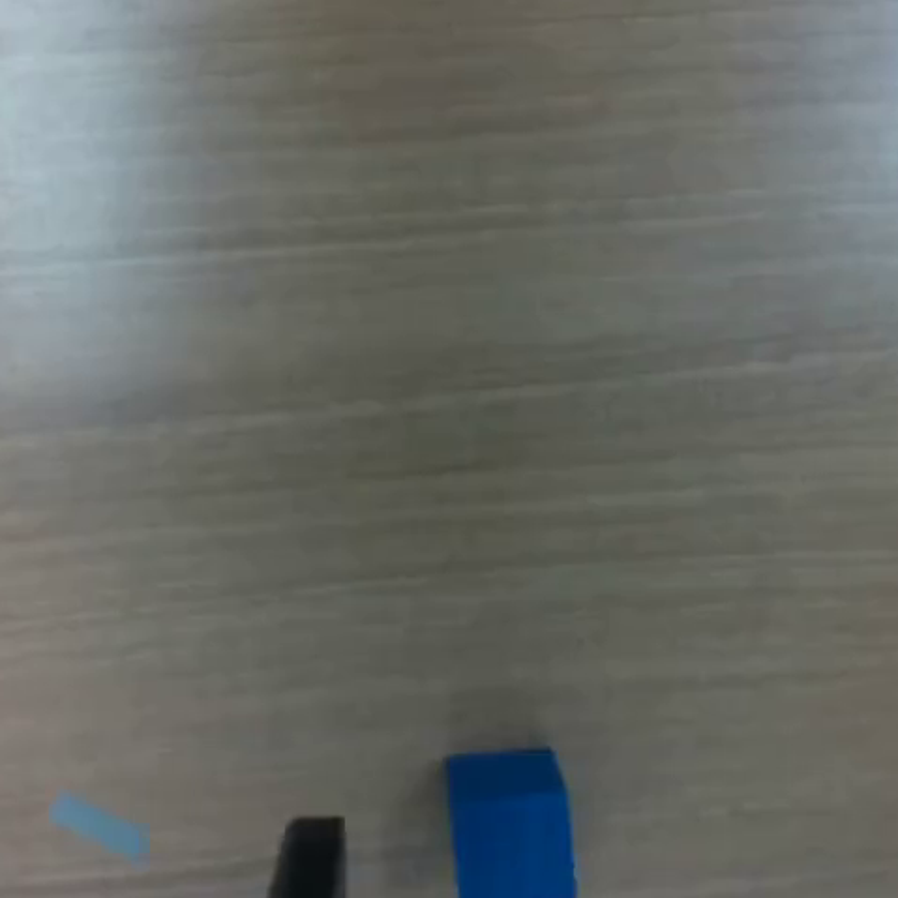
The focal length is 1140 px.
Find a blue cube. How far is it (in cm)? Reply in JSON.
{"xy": [507, 799], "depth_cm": 24.6}
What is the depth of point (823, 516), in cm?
26.8
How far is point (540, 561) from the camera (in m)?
0.27
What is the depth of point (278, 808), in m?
0.27
